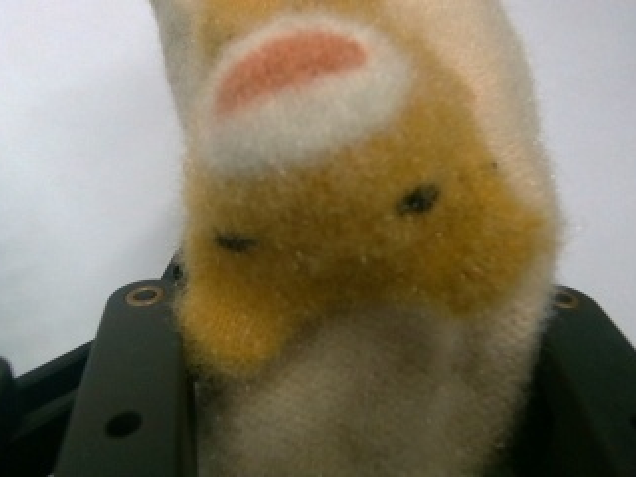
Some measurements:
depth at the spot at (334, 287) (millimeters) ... 62
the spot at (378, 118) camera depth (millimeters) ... 57
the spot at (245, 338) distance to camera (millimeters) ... 64
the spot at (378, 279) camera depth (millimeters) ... 62
